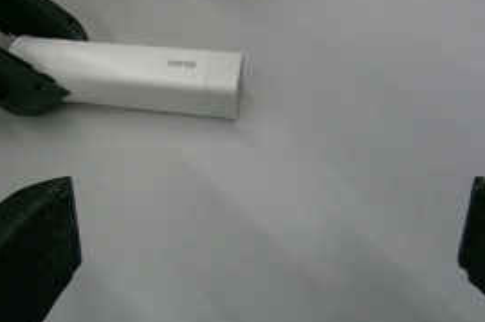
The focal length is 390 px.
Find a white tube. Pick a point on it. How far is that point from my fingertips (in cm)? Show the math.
Where the fingertips would meet: pixel (262, 184), depth ≈ 11.2 cm
White tube: pixel (183, 81), depth ≈ 14.5 cm
Ahead = object depth − fingertip depth = 14.5 − 11.2 = 3.3 cm
Right of the fingertips ≈ -2.7 cm
Down from the fingertips ≈ -3.6 cm
Total distance = √(ahead² + right² + down²) = √(3.3² + (-2.7)² + (-3.6)²) = 5.6 cm
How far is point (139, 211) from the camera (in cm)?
13.9
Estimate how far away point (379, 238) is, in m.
0.130
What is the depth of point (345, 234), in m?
0.131
